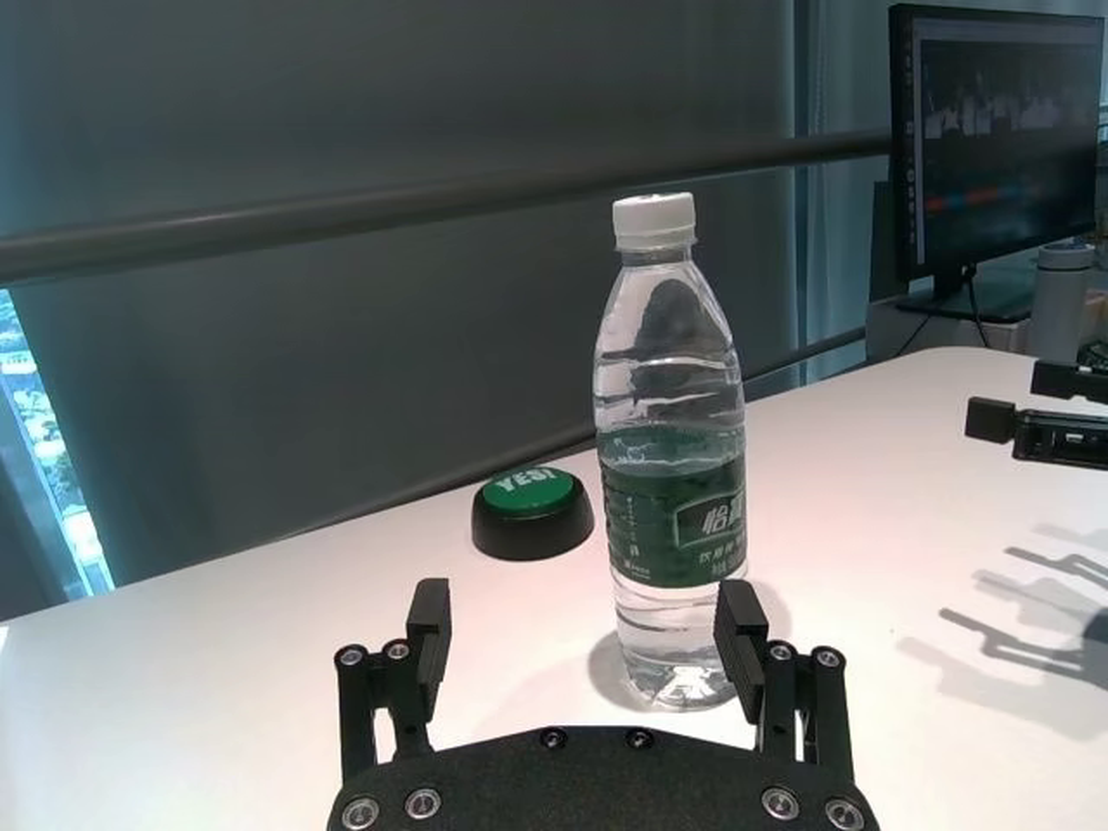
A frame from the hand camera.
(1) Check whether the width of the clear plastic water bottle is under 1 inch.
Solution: no
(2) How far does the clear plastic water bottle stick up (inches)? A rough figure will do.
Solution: 9
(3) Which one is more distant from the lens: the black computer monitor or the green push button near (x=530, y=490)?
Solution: black computer monitor
